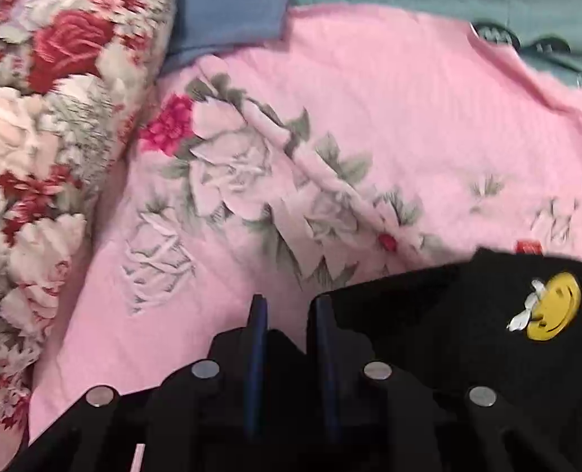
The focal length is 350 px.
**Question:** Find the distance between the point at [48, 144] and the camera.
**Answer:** About 17.7 centimetres.

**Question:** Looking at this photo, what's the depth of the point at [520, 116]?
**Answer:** About 26.7 centimetres.

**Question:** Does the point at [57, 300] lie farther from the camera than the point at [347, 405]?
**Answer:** Yes.

